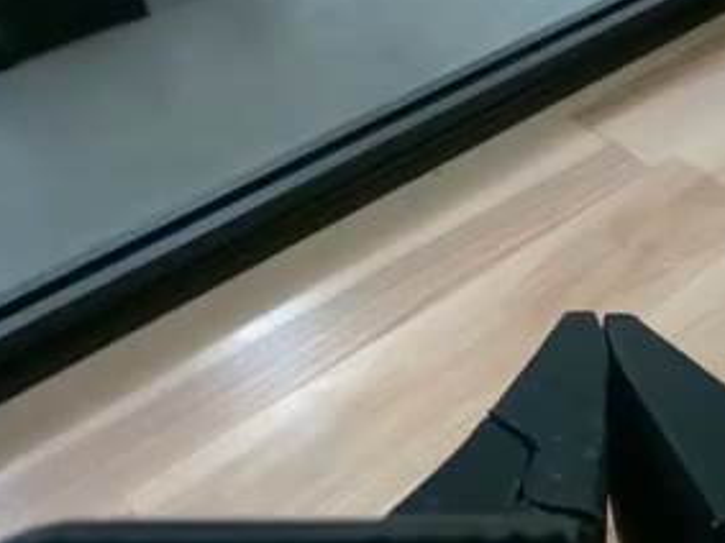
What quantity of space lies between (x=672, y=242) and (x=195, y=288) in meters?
0.14

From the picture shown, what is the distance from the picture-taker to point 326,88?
2074 millimetres

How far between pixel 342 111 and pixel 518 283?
1.79 m

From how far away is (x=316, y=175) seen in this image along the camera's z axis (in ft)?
0.89

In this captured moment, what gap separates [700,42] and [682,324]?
14.9 cm

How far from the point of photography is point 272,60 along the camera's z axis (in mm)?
2230

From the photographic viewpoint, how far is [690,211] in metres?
0.24

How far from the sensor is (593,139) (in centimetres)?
27.5

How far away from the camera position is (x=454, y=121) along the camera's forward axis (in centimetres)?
28.3

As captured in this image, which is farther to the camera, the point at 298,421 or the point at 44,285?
the point at 44,285

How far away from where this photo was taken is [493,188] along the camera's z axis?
0.27 meters

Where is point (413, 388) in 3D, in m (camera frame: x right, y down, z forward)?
(0.014, 0.030, 0.218)

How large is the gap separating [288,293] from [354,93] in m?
1.82

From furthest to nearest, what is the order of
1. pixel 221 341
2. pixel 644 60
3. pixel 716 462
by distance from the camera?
1. pixel 644 60
2. pixel 221 341
3. pixel 716 462

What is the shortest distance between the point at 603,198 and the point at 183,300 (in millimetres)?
131

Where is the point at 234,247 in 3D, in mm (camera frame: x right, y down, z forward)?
(-38, -8, 267)

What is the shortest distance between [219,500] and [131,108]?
6.936ft

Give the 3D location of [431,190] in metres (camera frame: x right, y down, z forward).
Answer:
(0.023, -0.027, 0.275)

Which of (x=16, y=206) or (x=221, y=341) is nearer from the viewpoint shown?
(x=221, y=341)

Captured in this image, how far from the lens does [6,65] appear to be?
98.82 inches

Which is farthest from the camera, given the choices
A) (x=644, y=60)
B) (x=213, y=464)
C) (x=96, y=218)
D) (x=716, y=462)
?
(x=96, y=218)

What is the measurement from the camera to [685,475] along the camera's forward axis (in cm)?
6.5
